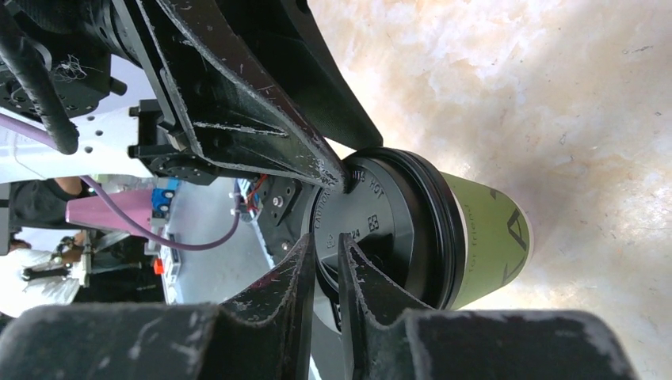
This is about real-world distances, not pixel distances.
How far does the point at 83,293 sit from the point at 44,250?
16.55 inches

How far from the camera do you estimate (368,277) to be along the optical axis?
94 millimetres

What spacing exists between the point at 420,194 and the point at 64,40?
22.8cm

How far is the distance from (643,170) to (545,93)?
0.215 feet

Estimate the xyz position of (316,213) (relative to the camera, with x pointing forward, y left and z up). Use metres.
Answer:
(0.174, 0.010, -0.011)

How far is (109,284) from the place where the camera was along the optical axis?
280.4 cm

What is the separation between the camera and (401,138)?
0.286 metres

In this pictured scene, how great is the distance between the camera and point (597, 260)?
0.177 m

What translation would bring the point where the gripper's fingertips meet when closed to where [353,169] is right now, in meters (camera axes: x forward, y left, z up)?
(0.007, -0.012, 0.031)

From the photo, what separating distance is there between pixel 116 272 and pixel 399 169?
3.429 metres

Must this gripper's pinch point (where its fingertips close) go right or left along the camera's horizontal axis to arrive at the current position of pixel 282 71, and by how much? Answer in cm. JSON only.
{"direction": "left", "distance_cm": 2.4}

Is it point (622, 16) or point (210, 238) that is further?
point (210, 238)

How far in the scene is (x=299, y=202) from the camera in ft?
1.293

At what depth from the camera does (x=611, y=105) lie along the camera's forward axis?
6.93 inches

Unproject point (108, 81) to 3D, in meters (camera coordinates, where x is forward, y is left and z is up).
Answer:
(0.229, 0.154, 0.075)

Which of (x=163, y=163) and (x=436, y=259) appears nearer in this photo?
(x=436, y=259)

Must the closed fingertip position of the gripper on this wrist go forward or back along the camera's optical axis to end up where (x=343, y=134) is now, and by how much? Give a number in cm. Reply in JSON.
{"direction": "forward", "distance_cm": 3.0}

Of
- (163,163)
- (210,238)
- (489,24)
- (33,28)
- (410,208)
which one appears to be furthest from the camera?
(210,238)

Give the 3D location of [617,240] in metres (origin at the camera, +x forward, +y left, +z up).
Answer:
(0.171, -0.142, -0.024)

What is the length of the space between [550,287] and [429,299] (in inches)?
4.29

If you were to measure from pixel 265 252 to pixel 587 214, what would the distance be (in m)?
0.356

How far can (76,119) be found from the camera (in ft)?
1.122

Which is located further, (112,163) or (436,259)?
(112,163)

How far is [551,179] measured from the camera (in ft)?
0.643

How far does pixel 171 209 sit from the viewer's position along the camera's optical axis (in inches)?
32.08

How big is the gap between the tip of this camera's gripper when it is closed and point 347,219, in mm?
14

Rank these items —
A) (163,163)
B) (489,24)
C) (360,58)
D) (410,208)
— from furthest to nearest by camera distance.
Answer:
1. (163,163)
2. (360,58)
3. (489,24)
4. (410,208)
